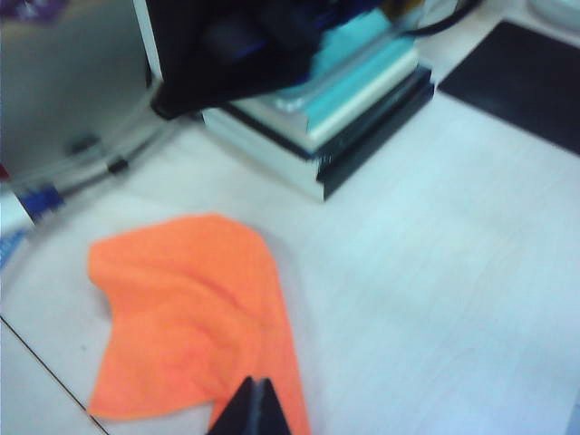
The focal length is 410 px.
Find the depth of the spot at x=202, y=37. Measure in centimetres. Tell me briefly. About 17.6 cm.
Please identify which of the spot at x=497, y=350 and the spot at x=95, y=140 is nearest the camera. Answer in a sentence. The spot at x=497, y=350 is closer.
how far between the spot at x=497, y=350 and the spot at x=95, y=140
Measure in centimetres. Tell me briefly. Roughly 52.9 cm in a straight line.
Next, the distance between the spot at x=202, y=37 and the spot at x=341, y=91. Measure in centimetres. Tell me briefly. Around 35.0 cm, point to point.
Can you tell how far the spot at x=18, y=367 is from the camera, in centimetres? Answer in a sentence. The depth is 37.5 cm.
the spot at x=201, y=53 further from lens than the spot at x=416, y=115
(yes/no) no
